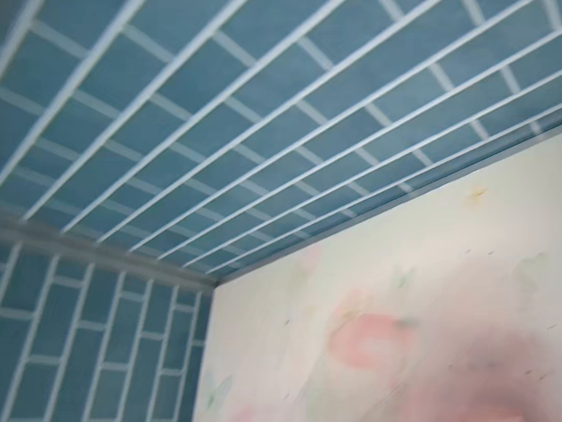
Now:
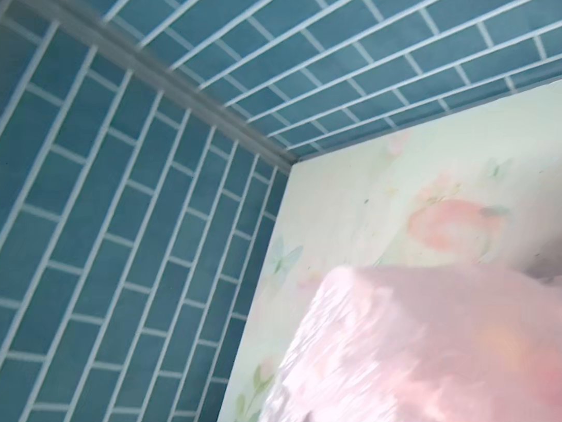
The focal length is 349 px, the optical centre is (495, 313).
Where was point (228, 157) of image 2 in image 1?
[143, 298]
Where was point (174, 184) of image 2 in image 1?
[83, 344]
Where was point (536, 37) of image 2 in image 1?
[415, 151]
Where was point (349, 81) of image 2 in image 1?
[249, 211]
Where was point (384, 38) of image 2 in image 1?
[270, 174]
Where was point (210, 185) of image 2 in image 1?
[126, 332]
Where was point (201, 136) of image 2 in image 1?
[109, 286]
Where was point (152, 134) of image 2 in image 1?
[51, 301]
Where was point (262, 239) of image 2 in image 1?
[193, 371]
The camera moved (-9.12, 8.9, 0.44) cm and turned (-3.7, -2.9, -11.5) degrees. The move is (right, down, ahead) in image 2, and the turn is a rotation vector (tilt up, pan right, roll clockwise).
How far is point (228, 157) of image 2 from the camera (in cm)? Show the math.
In image 1: (143, 298)
Lens distortion: small, but non-square pixels can throw off triangulation
Depth ~ 70.2 cm
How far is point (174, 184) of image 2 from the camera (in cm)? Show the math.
In image 1: (83, 344)
Lens distortion: small, but non-square pixels can throw off triangulation
Depth ~ 62.9 cm
